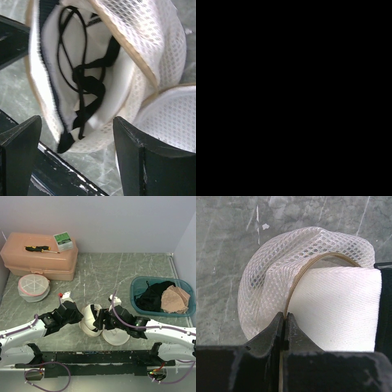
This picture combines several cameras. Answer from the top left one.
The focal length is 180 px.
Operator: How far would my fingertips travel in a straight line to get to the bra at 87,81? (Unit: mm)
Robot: 71
